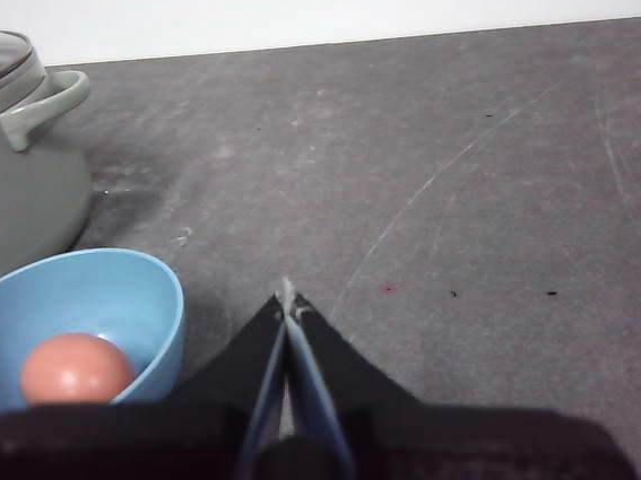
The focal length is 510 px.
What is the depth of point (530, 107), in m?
0.480
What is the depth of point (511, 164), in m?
0.402
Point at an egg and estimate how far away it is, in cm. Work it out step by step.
Pixel: (71, 367)
Edges: (21, 369), (130, 365)
Apparent size = √((130 - 21)² + (369 - 365)²) = 109 px
Actual size ≈ 5.1 cm
Distance = focal length × actual size / apparent size = 510 × 5.1 / 109 = 23.9 cm
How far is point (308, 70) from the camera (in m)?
0.654
